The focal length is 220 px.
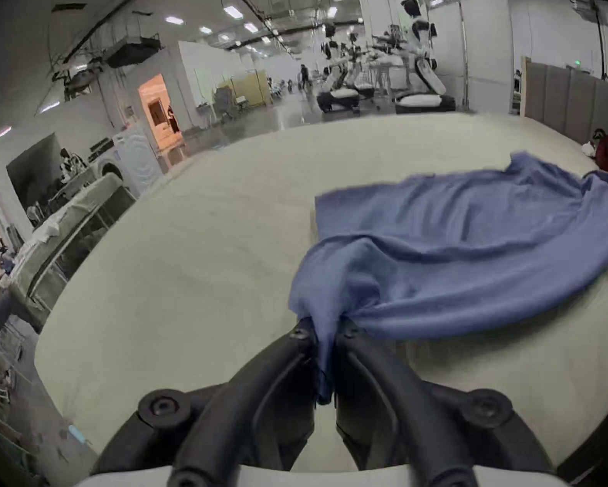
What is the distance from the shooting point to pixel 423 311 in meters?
0.14

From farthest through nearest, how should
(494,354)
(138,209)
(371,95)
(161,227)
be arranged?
1. (371,95)
2. (138,209)
3. (161,227)
4. (494,354)

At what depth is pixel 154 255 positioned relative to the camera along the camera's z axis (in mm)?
401

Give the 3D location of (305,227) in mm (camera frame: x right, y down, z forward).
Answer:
(2, -25, 350)

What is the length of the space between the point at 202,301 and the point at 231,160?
614mm

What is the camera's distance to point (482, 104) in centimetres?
185.4

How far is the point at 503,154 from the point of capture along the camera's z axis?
15.61 inches

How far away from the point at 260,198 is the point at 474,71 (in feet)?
11.44

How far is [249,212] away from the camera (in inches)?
16.77

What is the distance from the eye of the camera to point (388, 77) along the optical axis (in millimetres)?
2906

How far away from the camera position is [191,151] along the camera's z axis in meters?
3.86

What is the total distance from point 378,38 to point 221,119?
18.173ft

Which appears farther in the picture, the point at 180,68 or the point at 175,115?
the point at 175,115

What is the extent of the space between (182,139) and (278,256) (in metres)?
7.05

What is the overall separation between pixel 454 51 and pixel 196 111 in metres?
6.56

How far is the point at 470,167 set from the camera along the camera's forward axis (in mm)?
378

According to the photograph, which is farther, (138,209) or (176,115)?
(176,115)

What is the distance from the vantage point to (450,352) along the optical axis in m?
0.16

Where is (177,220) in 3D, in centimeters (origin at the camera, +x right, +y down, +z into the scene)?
(-31.5, -5.0, 48.9)

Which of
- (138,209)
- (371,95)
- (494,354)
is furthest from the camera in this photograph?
(371,95)

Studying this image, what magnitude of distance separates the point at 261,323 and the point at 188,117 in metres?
7.30

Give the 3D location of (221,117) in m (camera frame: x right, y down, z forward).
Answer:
(-2.556, -3.688, 5.561)

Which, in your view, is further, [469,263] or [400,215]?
[400,215]
